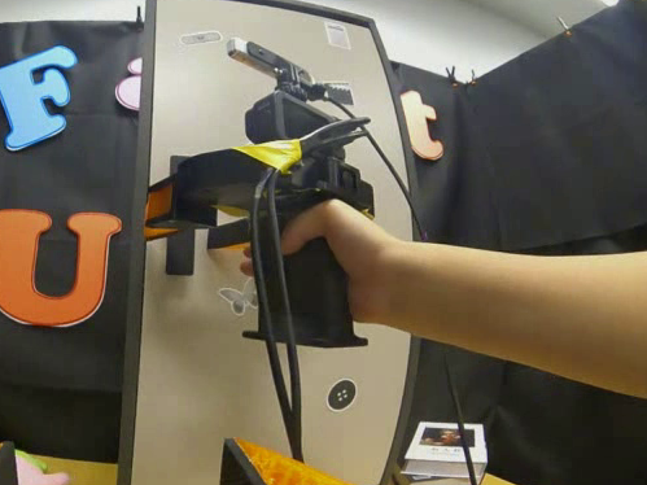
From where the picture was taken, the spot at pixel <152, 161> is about 0.432 m away.
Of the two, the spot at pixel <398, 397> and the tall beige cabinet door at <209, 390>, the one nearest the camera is the tall beige cabinet door at <209, 390>.
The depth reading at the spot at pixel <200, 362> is 0.422 m.
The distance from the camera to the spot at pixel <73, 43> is 0.880 m.
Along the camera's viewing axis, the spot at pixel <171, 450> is 0.395 m out.
